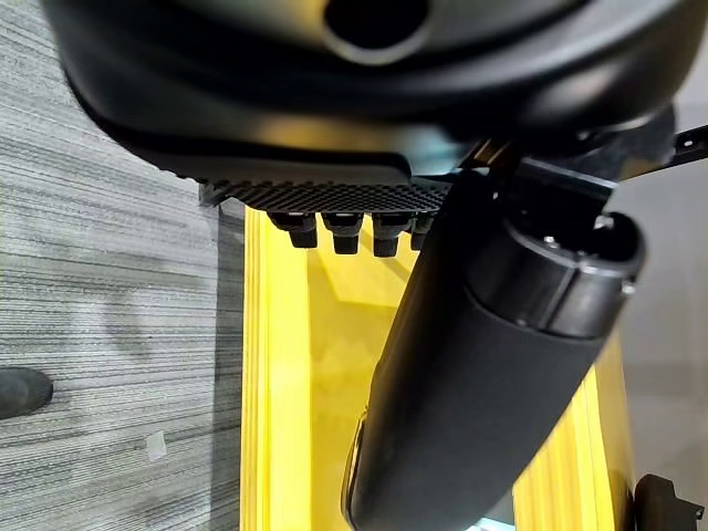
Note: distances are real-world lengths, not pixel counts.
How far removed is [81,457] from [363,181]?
64.9 cm

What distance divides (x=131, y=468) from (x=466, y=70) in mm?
694

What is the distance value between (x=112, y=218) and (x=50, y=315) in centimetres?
17.7

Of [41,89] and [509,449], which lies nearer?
[509,449]

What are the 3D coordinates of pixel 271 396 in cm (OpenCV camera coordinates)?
(-14.5, 17.3, 48.5)

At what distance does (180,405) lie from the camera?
0.59 m

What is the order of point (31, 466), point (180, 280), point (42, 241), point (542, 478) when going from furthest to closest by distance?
point (180, 280), point (42, 241), point (31, 466), point (542, 478)

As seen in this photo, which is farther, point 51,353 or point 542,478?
point 51,353

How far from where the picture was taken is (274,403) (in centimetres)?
48.6

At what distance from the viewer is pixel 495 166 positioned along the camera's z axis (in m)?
0.06

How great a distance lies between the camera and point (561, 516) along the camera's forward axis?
0.24 m

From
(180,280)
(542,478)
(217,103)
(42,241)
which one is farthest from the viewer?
(180,280)

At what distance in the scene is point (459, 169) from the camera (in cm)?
6.4

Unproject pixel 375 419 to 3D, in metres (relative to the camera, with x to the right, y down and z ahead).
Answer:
(0.001, 0.037, 0.086)

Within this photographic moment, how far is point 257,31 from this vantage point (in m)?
0.04

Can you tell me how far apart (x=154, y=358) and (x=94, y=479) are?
18.3 cm

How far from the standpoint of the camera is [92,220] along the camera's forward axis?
543 millimetres

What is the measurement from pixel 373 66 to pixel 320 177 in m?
0.03

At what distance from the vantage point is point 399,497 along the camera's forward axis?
0.289ft

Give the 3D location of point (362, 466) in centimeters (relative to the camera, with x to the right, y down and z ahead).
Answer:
(-0.3, 5.3, 9.4)

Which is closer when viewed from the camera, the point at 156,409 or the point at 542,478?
the point at 542,478

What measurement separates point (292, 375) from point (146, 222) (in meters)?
0.39

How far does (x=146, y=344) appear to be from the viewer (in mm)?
565
